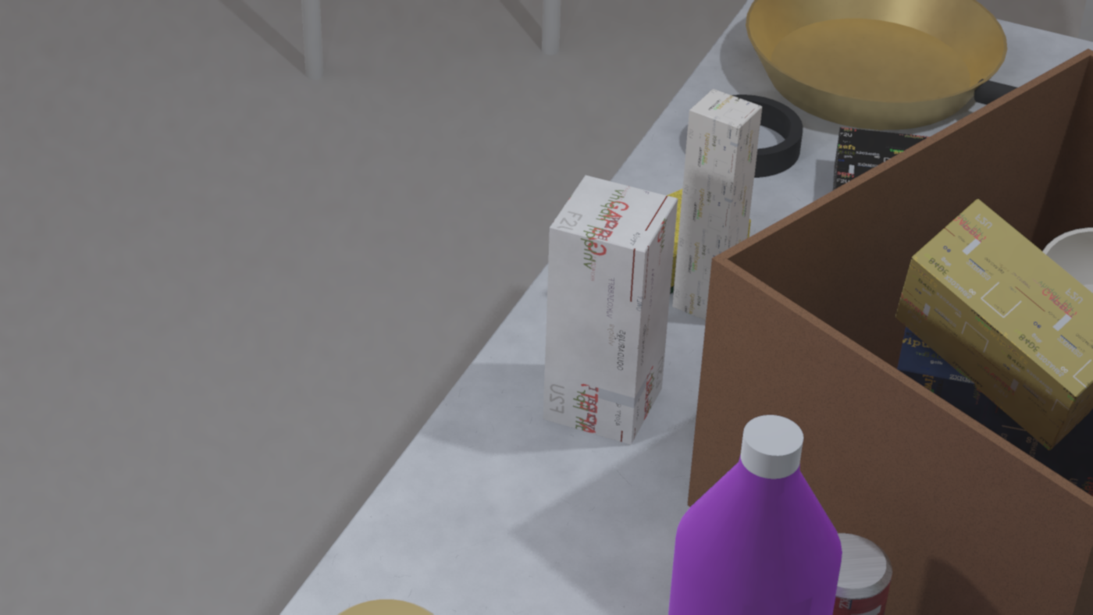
Prompt: The pan seen at x=879, y=58 — depth? Measure in m. Round it. Leave out the unit.
Response: 1.9

Prompt: The box seen at x=714, y=191 — depth? Measure in m. Round it. Leave out the unit.
Response: 1.5

Prompt: The point at x=795, y=101 — depth? Measure in m. Round it. Leave out the unit.
Response: 1.8

Prompt: The point at x=708, y=326 — depth? Measure in m. Round it. Leave out the unit.
Response: 1.3

Prompt: The point at x=25, y=333 — depth? Measure in m. Round it. Leave out the unit.
Response: 2.6

Prompt: The point at x=627, y=37 — depth? Measure in m. Round it. Leave out the unit.
Response: 3.2

Prompt: Which is nearer in depth, the point at x=953, y=255 or the point at x=919, y=137?
Response: point at x=953, y=255

Prompt: Looking at this photo, what's the depth of the point at x=856, y=170? Measure in m. Round it. Leave out the unit.
Response: 1.7

